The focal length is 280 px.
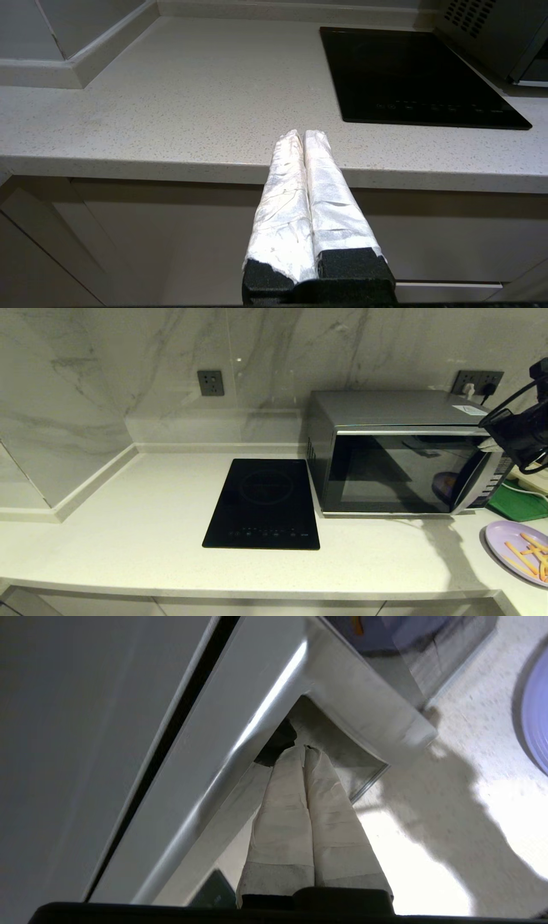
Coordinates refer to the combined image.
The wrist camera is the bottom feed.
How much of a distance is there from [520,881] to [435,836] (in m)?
0.083

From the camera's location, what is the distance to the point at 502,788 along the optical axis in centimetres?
28.1

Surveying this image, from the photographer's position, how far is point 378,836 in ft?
1.149

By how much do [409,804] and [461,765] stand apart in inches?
2.79

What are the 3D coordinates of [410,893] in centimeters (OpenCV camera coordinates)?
(16.5, 15.0, 33.0)

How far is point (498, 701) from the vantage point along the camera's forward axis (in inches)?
11.06

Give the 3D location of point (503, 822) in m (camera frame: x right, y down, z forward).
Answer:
(0.236, 0.054, 0.281)

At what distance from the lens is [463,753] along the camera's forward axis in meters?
0.298

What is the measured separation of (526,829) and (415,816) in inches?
3.98

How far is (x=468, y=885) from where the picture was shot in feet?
0.978

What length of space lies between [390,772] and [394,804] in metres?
0.038

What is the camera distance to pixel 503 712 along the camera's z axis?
0.915ft

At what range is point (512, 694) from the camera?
0.899ft

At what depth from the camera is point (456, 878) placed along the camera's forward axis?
0.304 metres
